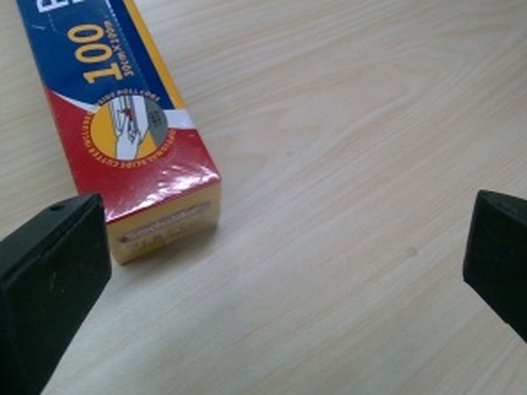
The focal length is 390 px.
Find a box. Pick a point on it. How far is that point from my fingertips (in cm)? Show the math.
Where the fingertips would meet: pixel (283, 204), depth ≈ 11.2 cm
Box: pixel (139, 160), depth ≈ 15.0 cm
Forward = object depth - fingertip depth = 15.0 - 11.2 = 3.8 cm
Right of the fingertips ≈ -5.3 cm
Down from the fingertips ≈ -1.5 cm
Distance = sqrt(forward^2 + right^2 + down^2) = sqrt(3.8^2 + (-5.3)^2 + (-1.5)^2) = 6.7 cm
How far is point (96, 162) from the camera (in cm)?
14.8
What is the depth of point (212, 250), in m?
0.190
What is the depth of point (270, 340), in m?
0.175
